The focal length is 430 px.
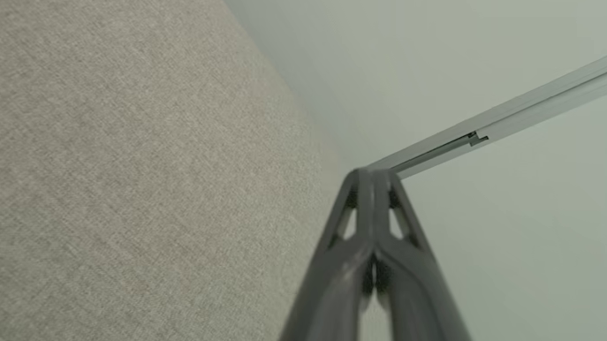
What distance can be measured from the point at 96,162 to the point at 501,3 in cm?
61.3

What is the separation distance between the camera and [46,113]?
0.669 feet

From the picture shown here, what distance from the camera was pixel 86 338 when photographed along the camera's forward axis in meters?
0.181

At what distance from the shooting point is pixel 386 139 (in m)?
0.776

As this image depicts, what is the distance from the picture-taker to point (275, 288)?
275 millimetres

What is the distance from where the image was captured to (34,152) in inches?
7.60

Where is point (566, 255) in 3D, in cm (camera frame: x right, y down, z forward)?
(55.6, 18.5, 84.3)

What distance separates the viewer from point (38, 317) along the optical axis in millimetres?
171

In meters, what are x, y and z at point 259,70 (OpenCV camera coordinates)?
(-0.038, -0.088, 0.387)

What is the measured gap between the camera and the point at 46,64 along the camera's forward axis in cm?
21.4

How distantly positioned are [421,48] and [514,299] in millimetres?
633

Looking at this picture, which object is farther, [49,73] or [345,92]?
[345,92]

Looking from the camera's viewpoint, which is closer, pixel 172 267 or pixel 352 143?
pixel 172 267

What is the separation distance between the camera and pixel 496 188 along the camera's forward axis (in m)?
0.796

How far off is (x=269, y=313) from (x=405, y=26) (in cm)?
53.5

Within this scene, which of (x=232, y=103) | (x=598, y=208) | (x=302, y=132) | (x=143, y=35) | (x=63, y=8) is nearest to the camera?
(x=63, y=8)

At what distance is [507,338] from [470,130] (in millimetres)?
589

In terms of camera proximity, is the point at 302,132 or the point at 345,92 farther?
the point at 345,92

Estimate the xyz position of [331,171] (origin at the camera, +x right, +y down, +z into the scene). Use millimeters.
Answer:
(27, 1, 416)

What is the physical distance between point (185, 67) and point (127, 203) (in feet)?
0.377

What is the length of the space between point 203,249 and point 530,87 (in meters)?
0.635

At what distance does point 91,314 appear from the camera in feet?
0.609

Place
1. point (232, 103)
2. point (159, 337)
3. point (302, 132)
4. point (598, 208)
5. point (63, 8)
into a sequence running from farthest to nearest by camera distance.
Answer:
1. point (598, 208)
2. point (302, 132)
3. point (232, 103)
4. point (63, 8)
5. point (159, 337)
